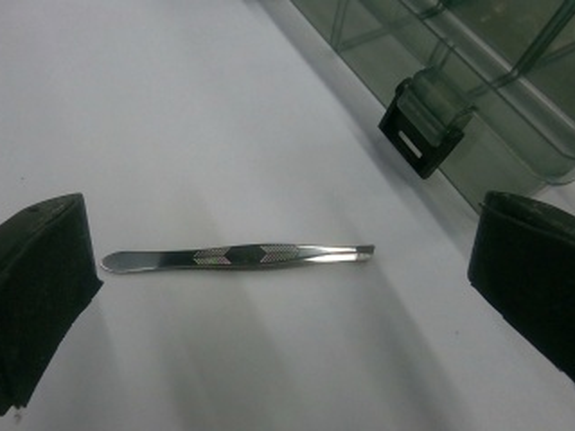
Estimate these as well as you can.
| camera range to point [128, 376] | 0.11 metres |
| sensor-to-point [155, 106] distance | 0.15 metres |
| closer to viewer point [266, 394] vs point [565, 297] | point [565, 297] |
| shallower of point [214, 372] and point [442, 194] | point [214, 372] |
| lens-to-point [184, 236] distance | 0.13 metres |
| Euclidean distance point [442, 194] to point [565, 297] | 0.08 metres |
